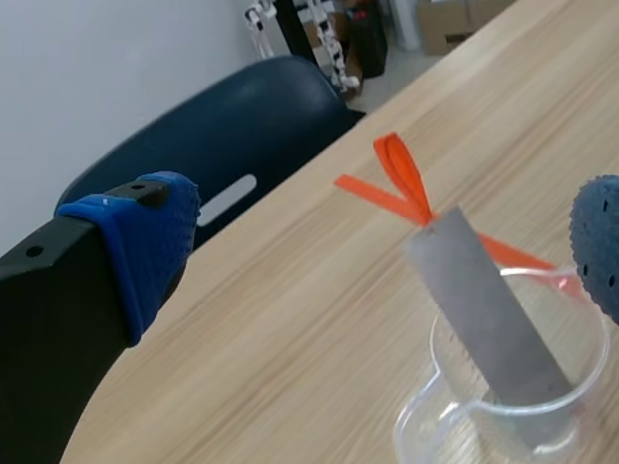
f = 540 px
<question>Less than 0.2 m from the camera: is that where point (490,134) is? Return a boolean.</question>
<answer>false</answer>
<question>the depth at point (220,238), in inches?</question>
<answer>Somewhere near 23.9 in.</answer>
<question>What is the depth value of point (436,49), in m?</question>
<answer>I'd say 2.421 m.</answer>
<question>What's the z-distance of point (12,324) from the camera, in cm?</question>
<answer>That's 7.4 cm.</answer>
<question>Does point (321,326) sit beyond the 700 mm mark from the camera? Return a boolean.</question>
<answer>false</answer>
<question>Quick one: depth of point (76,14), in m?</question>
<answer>Point (76,14) sits about 1.191 m away.</answer>
